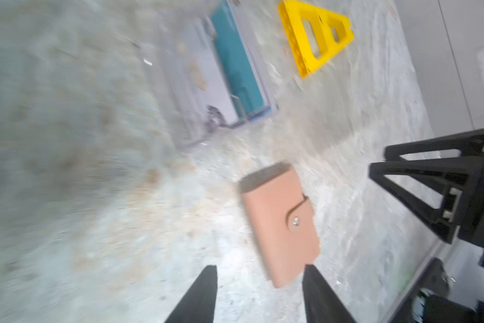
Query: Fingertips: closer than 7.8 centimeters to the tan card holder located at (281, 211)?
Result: no
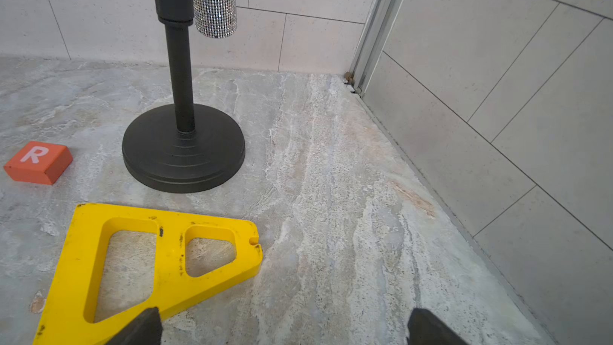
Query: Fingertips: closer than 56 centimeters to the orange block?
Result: yes
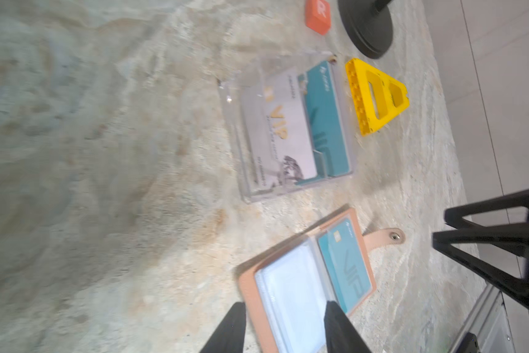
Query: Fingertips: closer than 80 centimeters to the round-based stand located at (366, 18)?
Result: yes
